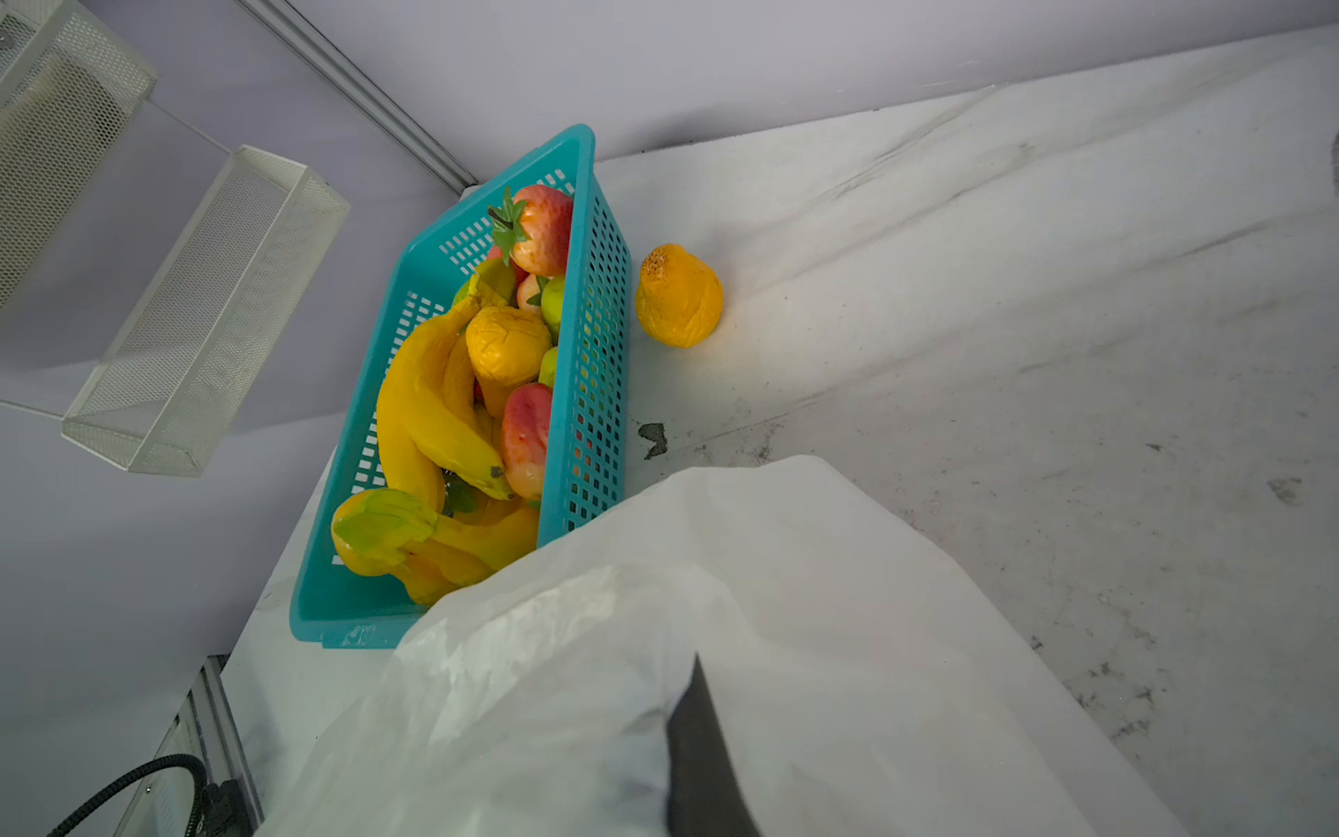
The small orange fruit at 681,294 width, in centimeters? Roughly is fine. Reply in plain English.

About 7 cm.

Can you tell me which is farther away, the teal basket or the small orange fruit at 681,294? Reply in plain English.

I think the teal basket.

distance the small orange fruit at 681,294 and the teal basket at 351,600
(in centimeters) Roughly is fine. Reply in plain English.

~33 cm

